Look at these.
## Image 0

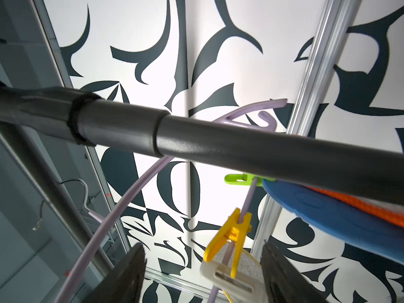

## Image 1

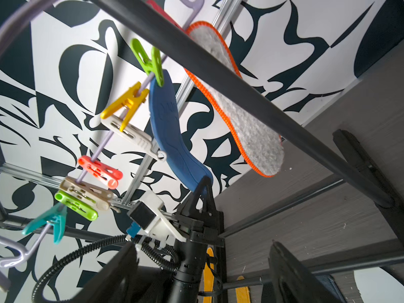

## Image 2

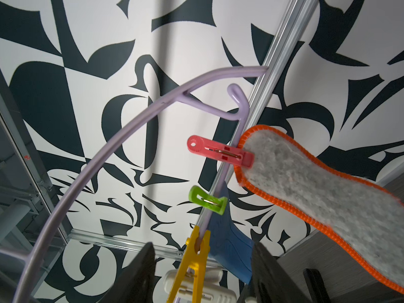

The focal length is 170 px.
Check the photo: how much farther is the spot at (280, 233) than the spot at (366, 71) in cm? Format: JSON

{"answer_cm": 34.7}

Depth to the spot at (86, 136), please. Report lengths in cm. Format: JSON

{"answer_cm": 44.7}

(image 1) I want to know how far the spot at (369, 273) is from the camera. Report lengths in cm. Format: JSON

{"answer_cm": 31.4}

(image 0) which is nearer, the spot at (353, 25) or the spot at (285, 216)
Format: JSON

{"answer": "spot at (353, 25)"}

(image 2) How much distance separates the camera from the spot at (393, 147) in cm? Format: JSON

{"answer_cm": 39.1}

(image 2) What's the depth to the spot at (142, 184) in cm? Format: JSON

{"answer_cm": 54.3}

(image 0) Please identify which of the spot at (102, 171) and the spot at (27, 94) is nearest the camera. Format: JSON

{"answer": "spot at (27, 94)"}

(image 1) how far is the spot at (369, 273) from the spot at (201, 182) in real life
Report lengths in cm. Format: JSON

{"answer_cm": 35.9}

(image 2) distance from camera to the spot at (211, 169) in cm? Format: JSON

{"answer_cm": 48.0}

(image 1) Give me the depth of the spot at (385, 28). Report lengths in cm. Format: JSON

{"answer_cm": 41.4}

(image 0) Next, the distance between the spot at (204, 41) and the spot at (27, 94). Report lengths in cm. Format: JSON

{"answer_cm": 27.8}

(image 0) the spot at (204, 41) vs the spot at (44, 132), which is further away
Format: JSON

{"answer": "spot at (204, 41)"}

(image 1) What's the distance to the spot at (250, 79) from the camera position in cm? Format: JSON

{"answer_cm": 50.8}

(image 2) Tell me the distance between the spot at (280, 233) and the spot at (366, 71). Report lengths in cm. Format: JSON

{"answer_cm": 55.8}

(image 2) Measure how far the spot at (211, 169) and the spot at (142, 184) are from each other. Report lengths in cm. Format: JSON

{"answer_cm": 22.9}

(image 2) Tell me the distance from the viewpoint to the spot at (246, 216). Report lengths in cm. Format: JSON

{"answer_cm": 61.6}

